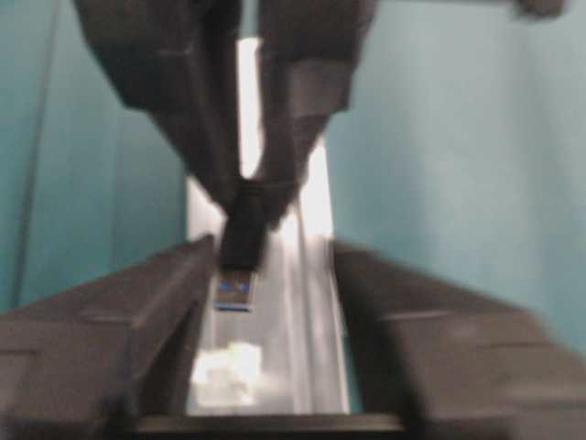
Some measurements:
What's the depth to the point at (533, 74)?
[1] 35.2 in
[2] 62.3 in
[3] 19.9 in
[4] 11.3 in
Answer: [4]
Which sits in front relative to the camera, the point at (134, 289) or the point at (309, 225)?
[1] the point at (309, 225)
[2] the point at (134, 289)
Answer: [2]
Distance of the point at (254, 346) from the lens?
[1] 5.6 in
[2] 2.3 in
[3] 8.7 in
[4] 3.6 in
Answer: [3]
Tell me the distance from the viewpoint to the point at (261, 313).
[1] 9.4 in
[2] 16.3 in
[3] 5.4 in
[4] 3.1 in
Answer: [1]
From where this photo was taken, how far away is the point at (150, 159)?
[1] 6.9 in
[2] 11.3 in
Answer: [2]
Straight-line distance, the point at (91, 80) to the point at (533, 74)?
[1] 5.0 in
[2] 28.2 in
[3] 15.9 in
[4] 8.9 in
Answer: [4]
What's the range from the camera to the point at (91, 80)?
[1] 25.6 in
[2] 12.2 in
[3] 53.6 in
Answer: [2]
